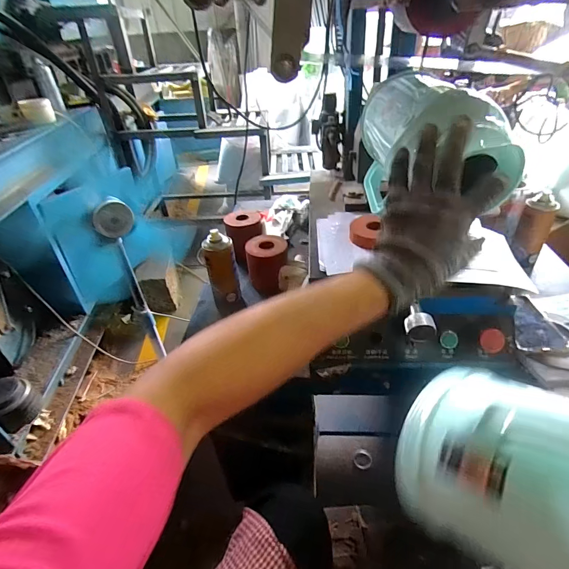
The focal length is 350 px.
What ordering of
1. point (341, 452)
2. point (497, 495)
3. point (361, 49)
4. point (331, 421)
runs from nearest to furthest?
point (497, 495), point (361, 49), point (331, 421), point (341, 452)

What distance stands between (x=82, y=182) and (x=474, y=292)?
142.6cm

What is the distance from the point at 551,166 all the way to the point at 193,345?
2604 millimetres

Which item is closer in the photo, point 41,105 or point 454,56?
point 454,56

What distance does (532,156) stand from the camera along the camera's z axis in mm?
2100

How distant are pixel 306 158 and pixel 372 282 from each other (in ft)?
6.434

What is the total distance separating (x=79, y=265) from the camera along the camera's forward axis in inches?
56.47

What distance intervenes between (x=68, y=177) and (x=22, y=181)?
23.3 centimetres

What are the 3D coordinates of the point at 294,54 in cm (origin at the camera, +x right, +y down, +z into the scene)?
(1.0, -22.8, 35.1)

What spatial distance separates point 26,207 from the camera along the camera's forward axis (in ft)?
3.765

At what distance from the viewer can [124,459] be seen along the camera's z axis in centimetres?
20.5

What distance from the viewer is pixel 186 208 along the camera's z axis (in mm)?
2770

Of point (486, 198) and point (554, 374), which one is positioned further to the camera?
point (554, 374)

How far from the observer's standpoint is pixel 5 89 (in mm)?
1593

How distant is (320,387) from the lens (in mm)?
664

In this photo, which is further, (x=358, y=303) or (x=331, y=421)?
(x=331, y=421)

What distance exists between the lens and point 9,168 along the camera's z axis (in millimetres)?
1044

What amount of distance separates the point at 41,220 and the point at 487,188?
1.380 metres

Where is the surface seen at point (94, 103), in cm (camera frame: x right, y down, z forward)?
(-93.5, -89.0, 175.0)

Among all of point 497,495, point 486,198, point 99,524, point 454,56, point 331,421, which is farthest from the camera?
point 331,421

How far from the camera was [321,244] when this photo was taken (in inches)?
27.96

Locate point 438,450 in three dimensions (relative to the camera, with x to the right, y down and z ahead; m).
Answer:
(0.139, 0.149, 0.317)

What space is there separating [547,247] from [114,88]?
2.100m
